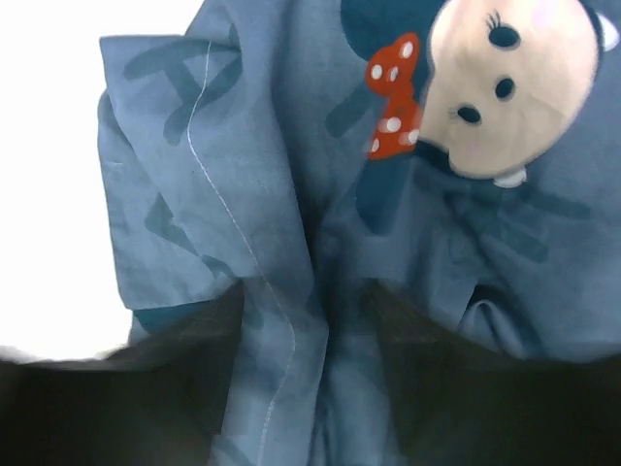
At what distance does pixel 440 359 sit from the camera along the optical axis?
0.247ft

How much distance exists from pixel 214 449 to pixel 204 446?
14mm

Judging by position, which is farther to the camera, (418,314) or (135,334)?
(135,334)

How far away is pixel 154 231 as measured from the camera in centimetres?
16.4

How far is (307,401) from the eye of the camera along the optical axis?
12.9cm

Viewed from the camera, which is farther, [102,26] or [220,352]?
[102,26]

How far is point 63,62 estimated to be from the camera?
0.171m

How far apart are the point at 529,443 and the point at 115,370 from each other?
2.28 inches

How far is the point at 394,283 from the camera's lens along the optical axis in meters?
0.132

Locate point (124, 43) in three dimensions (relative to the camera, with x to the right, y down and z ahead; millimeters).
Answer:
(-73, -75, 150)

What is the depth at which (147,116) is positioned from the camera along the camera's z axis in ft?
0.471

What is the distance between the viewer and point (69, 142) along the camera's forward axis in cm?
17.7

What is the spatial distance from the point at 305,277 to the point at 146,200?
8.1cm

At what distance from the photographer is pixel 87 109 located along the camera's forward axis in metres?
0.175

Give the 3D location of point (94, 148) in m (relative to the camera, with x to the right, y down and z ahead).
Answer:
(-0.101, -0.039, 0.178)

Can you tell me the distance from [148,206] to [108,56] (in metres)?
0.061

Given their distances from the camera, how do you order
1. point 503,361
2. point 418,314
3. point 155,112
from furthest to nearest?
1. point 155,112
2. point 418,314
3. point 503,361
